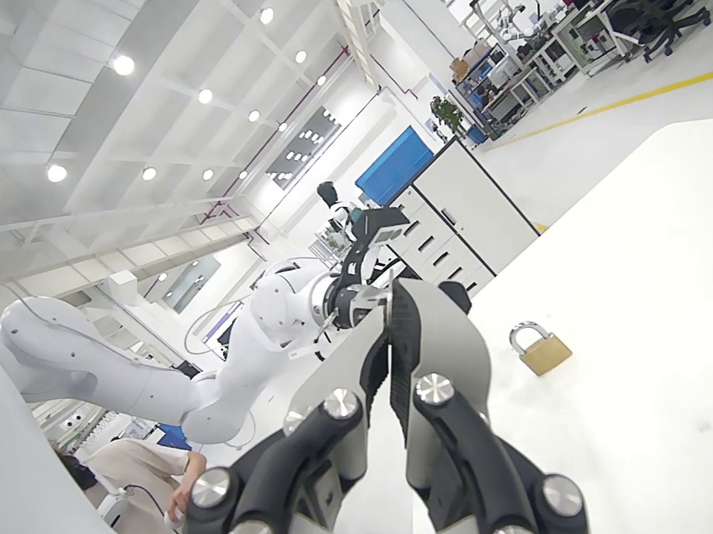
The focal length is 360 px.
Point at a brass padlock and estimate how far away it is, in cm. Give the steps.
Position in the image: (548, 351)
Endpoints: (522, 361), (550, 333)
Apparent span = sqrt((550 - 522)**2 + (361 - 333)**2) = 40 px
True span ~ 4.0 cm
Depth = focal length * true span / apparent span = 360 * 4.0 / 40 = 36.0 cm
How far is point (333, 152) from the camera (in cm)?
584.0
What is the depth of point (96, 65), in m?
2.841
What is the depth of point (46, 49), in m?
2.433
